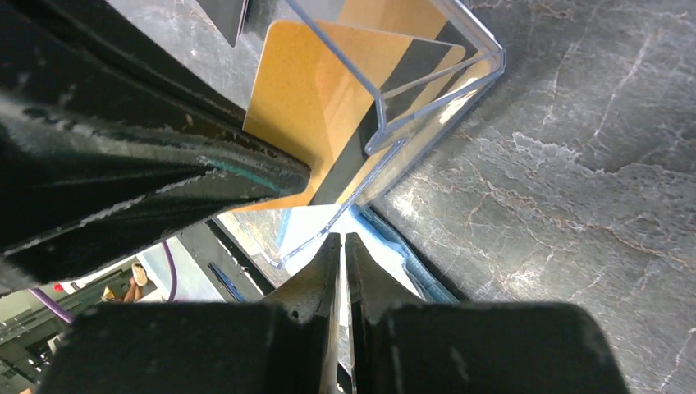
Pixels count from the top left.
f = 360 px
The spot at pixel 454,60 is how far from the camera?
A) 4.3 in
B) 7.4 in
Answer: A) 4.3 in
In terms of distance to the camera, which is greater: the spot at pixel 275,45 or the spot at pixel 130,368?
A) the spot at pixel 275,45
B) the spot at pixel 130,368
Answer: A) the spot at pixel 275,45
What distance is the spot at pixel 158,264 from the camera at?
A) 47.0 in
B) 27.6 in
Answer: B) 27.6 in
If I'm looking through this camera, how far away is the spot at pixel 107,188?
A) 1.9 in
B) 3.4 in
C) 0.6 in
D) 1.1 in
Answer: B) 3.4 in
